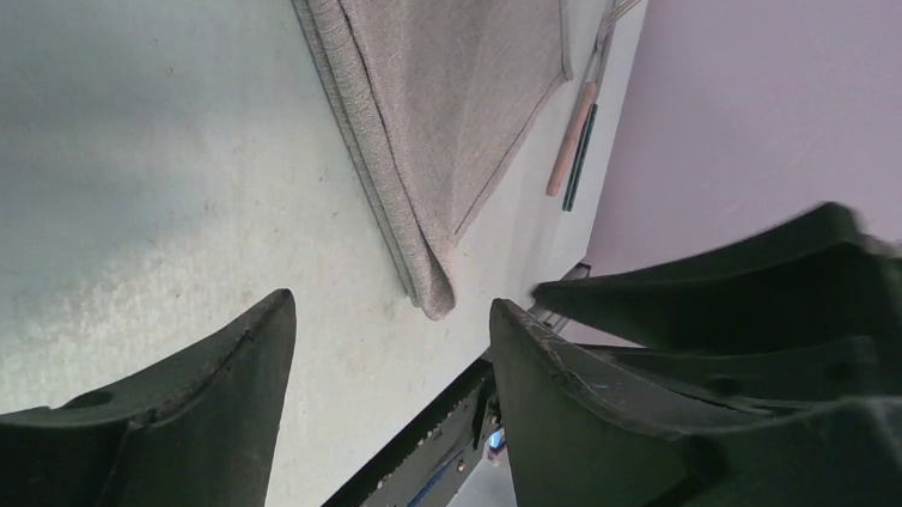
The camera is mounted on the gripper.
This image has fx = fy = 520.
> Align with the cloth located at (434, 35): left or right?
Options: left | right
right
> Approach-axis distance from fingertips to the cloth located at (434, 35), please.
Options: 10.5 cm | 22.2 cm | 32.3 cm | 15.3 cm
15.3 cm
